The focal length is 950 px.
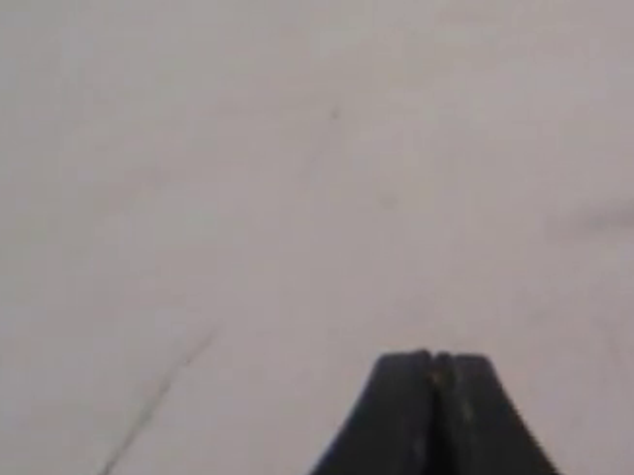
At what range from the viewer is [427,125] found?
262 millimetres

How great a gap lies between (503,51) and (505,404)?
17.4 centimetres

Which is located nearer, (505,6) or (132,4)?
(505,6)

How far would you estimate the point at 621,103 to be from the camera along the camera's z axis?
24.9 centimetres

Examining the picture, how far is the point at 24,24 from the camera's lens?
29.5 centimetres

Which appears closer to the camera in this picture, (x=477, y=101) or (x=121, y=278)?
(x=477, y=101)

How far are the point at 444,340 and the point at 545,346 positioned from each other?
0.088 feet

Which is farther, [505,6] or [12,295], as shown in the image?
[12,295]

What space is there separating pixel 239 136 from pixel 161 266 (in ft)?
0.14

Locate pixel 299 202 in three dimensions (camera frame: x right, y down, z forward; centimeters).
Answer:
(-0.5, -1.0, 26.9)

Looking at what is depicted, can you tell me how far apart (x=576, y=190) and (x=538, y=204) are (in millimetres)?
11

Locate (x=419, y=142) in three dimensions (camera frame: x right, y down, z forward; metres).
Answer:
(0.028, -0.026, 0.262)

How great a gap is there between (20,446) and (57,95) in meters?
0.10

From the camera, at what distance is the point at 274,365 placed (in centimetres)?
26.7

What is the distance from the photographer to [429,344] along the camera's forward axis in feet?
0.84

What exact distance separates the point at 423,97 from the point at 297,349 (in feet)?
0.25

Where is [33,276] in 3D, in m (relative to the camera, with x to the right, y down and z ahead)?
(-0.080, 0.011, 0.287)

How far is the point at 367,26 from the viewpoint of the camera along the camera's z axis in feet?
0.88

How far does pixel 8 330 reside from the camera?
288 mm

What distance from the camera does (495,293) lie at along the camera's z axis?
0.25 metres

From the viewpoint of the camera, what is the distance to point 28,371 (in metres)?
0.28
